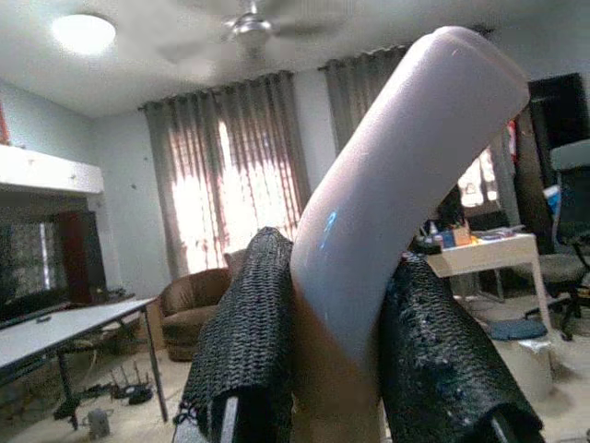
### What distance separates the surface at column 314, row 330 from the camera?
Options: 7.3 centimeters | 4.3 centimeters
7.3 centimeters

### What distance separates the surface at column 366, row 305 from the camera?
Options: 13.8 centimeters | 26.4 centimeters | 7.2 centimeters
7.2 centimeters

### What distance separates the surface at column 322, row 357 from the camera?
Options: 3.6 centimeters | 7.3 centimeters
7.3 centimeters

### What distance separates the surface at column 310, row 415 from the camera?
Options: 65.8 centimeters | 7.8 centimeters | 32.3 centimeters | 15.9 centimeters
7.8 centimeters

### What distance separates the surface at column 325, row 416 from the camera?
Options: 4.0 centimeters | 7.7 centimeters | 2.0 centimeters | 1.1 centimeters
7.7 centimeters

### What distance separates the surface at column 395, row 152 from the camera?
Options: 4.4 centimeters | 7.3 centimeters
7.3 centimeters

